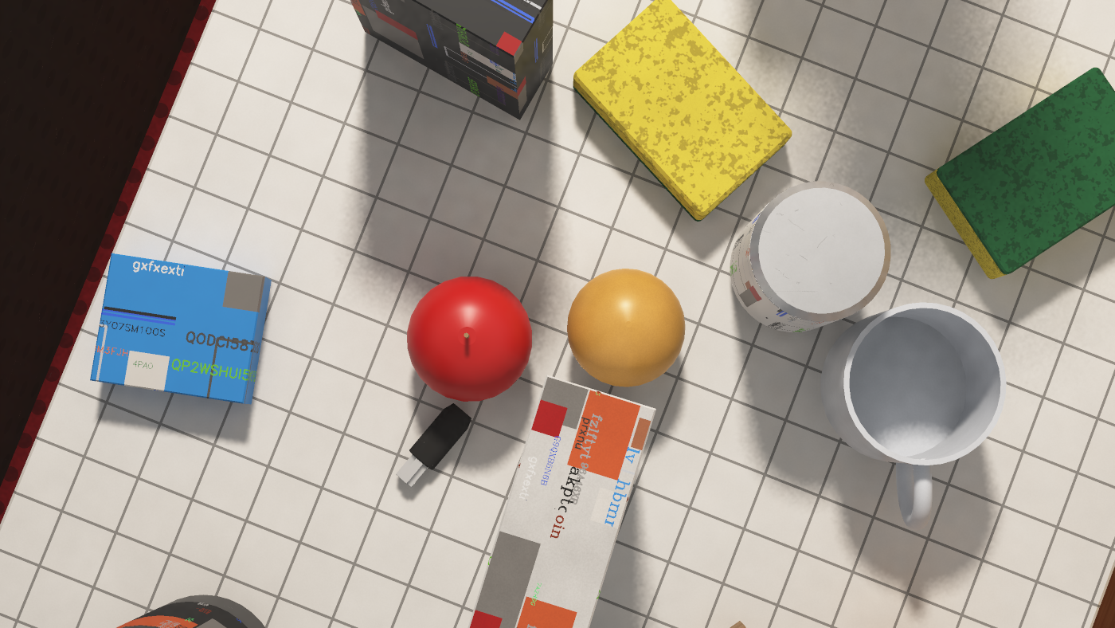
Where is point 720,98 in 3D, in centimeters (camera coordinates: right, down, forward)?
(9.3, -12.3, 99.3)

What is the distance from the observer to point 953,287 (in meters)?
1.018

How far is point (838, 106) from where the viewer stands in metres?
1.025

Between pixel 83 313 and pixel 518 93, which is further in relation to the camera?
pixel 83 313

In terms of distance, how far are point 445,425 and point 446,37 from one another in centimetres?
22.9

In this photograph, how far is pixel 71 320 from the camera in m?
1.816

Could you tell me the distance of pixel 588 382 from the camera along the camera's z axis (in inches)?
39.90

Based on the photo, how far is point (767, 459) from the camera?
1011 mm

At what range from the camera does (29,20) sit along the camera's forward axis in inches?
54.95

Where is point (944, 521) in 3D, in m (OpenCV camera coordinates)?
(0.224, 0.120, 1.009)

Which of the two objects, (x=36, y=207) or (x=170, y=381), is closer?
(x=170, y=381)

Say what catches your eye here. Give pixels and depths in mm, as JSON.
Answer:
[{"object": "plug", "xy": [435, 443], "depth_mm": 998}, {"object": "mug", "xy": [914, 394], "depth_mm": 1010}]

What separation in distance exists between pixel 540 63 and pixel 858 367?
0.835 ft

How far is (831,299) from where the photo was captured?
0.907m

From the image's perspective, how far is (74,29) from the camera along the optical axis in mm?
1503

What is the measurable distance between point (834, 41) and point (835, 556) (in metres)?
0.301

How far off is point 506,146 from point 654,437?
191 millimetres

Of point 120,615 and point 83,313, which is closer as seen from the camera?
point 120,615
